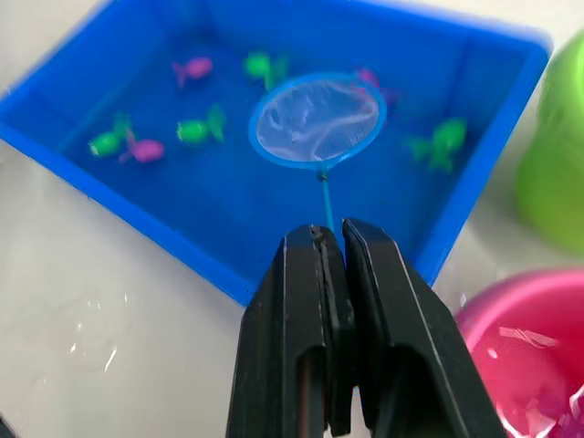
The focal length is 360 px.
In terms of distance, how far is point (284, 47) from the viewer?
0.275 m

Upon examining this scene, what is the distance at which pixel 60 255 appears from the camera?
264 millimetres

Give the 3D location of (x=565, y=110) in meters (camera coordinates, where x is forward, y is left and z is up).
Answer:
(0.154, -0.118, 0.045)

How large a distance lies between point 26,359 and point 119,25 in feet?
0.838

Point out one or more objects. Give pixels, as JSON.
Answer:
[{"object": "net", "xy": [316, 119]}]

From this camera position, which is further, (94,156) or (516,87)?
(94,156)

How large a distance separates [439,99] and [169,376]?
0.243 meters

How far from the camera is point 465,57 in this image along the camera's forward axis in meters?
0.204

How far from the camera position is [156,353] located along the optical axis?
223 mm

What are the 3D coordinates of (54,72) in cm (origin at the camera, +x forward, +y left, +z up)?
(25.8, 17.5, 10.4)

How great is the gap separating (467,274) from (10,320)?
30.9cm

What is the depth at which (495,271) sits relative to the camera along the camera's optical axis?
20.5 cm

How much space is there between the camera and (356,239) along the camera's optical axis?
0.247 ft

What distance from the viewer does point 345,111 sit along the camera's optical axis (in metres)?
0.199

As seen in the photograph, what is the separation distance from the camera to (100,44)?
0.275m

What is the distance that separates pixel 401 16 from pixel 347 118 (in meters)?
0.072

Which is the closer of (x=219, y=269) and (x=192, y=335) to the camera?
(x=219, y=269)

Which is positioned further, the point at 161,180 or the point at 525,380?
the point at 161,180
